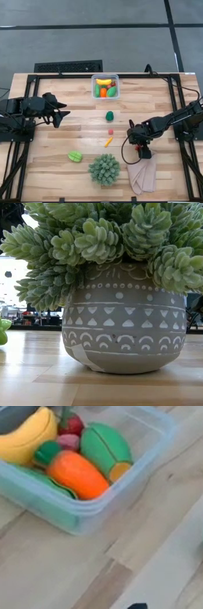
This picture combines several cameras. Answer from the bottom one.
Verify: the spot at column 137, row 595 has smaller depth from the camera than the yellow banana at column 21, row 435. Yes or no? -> yes
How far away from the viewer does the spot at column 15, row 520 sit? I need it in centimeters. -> 39.3 cm
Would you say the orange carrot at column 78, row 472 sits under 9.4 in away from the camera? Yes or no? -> no
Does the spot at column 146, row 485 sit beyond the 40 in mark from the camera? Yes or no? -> no
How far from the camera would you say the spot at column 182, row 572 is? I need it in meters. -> 0.359 m
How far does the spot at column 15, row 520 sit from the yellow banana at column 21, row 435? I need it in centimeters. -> 9.0 cm
